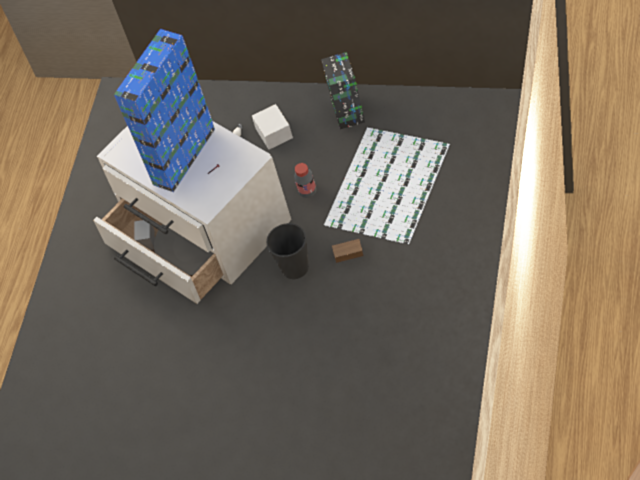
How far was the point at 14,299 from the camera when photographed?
4.417 metres

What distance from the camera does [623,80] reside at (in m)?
4.507

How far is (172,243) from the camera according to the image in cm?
350.8

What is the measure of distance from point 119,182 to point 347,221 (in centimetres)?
53.4

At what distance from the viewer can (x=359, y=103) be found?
3.587 meters

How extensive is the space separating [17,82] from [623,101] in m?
1.952

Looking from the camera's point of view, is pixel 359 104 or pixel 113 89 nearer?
pixel 359 104

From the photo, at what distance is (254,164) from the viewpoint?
3.317 m

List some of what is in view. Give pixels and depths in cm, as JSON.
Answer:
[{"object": "block", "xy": [347, 250], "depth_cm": 341.5}]

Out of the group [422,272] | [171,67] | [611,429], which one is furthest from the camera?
[611,429]

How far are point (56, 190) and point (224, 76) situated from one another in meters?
0.798

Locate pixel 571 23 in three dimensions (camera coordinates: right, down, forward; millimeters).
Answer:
(783, -674, 4667)

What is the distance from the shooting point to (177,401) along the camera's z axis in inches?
129.52

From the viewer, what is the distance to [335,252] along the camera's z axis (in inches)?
134.52

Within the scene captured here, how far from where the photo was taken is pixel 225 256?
336.5 centimetres

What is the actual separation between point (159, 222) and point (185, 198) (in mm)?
278

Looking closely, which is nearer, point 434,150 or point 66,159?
point 434,150

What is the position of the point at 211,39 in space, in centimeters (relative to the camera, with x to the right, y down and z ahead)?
(-29.0, -53.6, 400.8)
